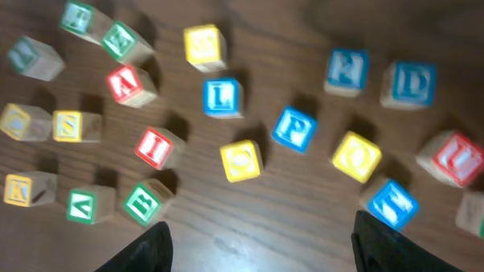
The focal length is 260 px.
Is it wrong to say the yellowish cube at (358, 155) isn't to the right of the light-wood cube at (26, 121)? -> Yes
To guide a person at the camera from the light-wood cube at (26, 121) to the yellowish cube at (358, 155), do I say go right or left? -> Right
